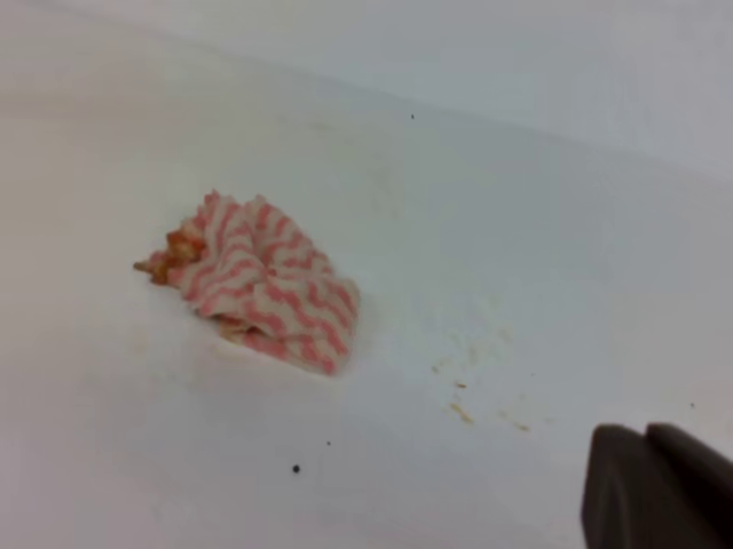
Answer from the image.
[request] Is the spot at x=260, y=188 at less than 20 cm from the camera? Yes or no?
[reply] no
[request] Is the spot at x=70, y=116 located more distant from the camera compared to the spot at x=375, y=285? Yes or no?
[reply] yes
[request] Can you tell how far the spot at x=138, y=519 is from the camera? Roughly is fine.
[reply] 27 cm
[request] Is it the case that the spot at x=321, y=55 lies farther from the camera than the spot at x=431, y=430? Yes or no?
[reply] yes
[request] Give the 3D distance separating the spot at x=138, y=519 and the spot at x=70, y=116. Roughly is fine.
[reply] 34 cm
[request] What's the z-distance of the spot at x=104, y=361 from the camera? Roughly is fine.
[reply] 33 cm
